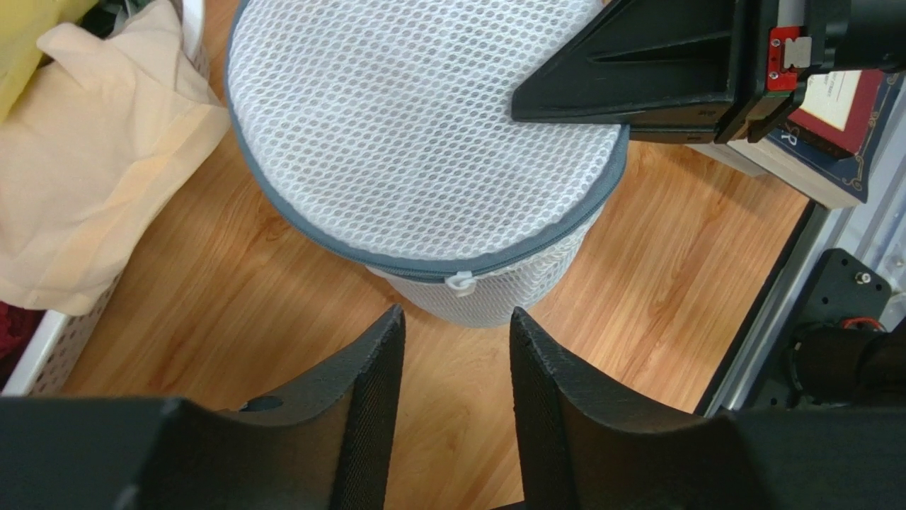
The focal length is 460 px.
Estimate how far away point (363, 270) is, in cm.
34.7
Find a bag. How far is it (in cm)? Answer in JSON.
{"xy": [415, 116], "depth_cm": 18.8}
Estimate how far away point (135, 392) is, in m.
0.317
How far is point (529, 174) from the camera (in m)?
0.184
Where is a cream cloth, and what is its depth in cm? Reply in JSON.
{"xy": [96, 159], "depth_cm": 21.6}
